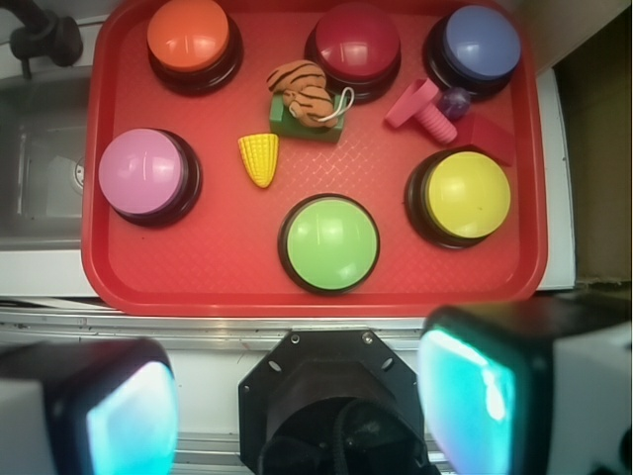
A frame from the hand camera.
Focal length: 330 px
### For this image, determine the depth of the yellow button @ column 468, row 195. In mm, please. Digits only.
254

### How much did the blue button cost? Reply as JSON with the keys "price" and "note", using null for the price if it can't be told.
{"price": null, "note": "The photo can't show what the blue button cost."}

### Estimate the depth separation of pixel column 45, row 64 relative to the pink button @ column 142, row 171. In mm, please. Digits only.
47

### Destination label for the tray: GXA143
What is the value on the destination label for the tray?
GXA143

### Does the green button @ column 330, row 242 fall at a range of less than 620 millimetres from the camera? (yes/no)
Yes

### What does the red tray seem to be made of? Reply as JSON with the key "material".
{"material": "plastic"}

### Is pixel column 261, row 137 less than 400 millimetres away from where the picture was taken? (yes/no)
Yes

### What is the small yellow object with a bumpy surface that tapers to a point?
a toy corn cob

